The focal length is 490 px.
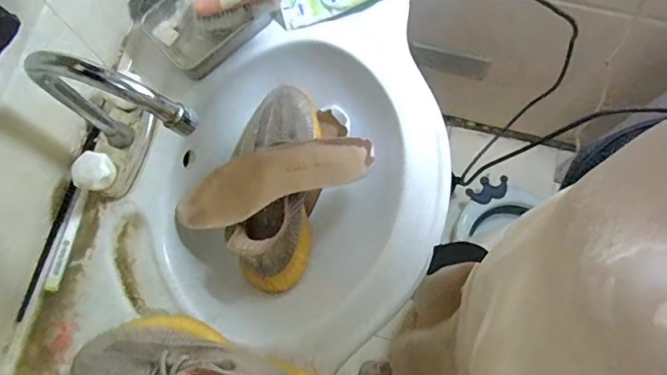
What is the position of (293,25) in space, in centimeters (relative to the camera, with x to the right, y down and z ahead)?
(-5.0, -20.6, 61.5)

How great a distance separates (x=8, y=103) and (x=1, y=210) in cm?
10.8

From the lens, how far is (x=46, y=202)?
0.54 metres

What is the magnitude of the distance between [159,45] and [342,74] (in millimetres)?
232

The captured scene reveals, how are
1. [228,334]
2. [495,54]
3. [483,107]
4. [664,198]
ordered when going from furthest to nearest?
[483,107] > [495,54] > [228,334] > [664,198]

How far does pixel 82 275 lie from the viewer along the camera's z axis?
1.795ft

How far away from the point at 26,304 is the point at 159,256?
0.15 m

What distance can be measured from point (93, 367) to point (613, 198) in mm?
481

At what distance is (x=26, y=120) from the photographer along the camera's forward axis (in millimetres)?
484

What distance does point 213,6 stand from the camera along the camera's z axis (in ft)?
1.92

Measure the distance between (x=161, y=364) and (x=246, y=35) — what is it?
1.266ft

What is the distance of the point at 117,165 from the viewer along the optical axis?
55.4 centimetres

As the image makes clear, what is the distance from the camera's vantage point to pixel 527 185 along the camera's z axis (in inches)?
52.09

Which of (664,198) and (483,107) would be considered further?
(483,107)

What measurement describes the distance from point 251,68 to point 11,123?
0.27 m

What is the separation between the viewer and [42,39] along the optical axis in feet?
1.57

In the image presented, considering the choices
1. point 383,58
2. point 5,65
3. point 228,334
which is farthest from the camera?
point 383,58

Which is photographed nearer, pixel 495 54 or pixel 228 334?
pixel 228 334

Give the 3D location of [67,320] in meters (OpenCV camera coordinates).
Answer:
(-0.291, 0.146, 0.539)

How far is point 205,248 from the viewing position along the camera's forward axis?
24.22 inches

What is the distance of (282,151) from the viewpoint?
589mm

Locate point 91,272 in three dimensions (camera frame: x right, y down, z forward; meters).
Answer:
(-0.269, 0.094, 0.549)

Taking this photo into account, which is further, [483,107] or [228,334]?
[483,107]
